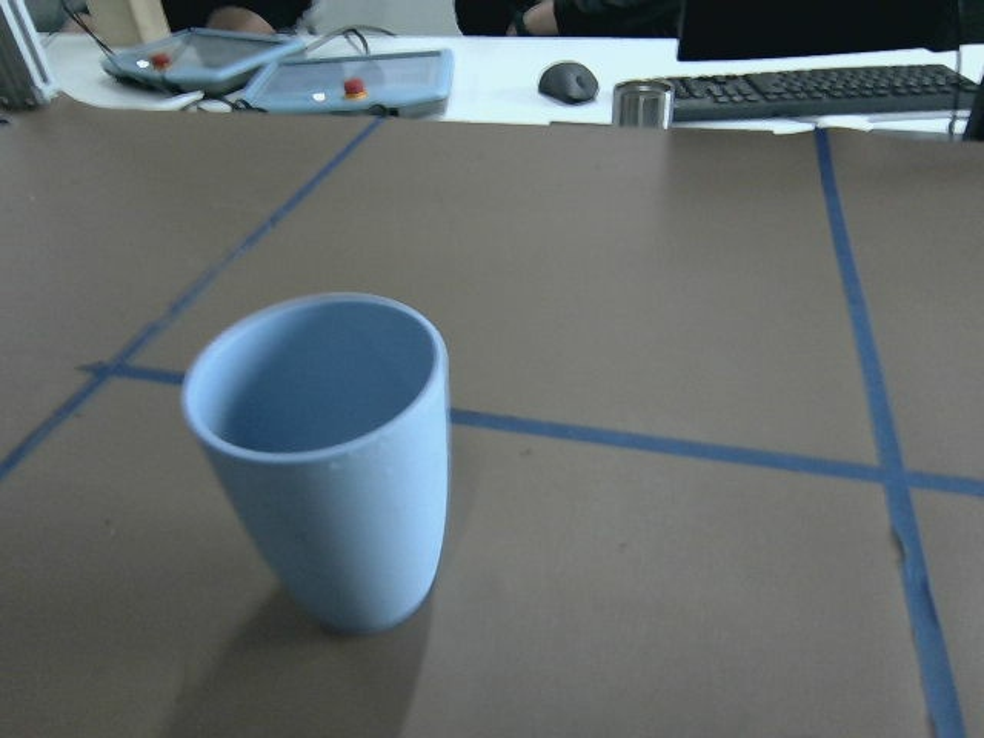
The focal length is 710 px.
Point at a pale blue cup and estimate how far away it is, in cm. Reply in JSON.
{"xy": [315, 403], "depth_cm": 26.1}
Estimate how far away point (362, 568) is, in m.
0.232
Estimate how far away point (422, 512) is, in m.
0.234
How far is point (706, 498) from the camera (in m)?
0.304
